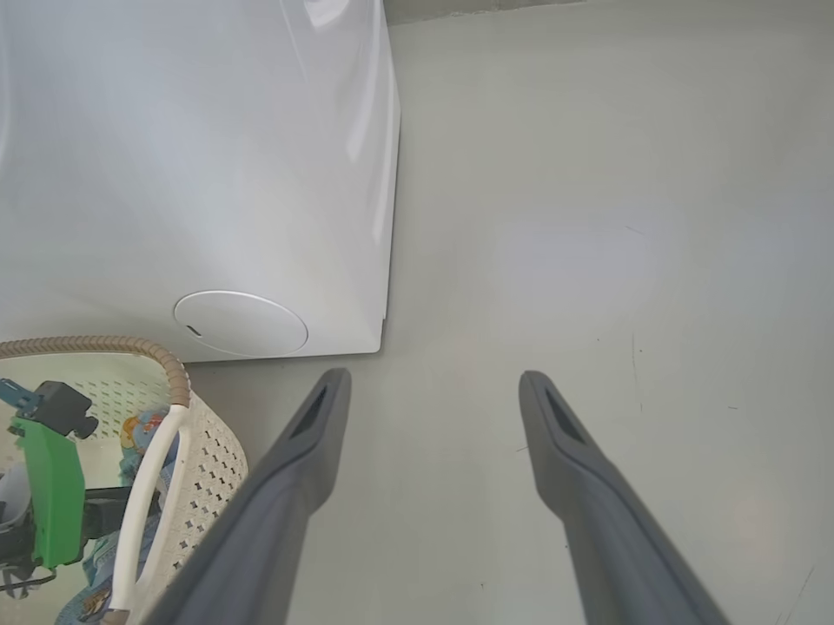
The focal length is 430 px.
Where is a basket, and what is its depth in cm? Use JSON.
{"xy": [160, 451], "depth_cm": 22.6}
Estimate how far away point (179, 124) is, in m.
0.196
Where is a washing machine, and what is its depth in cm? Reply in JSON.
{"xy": [126, 173], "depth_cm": 22.0}
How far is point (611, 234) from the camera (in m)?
0.445
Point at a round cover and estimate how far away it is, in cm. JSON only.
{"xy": [241, 323], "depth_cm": 34.3}
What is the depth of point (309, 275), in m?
0.289
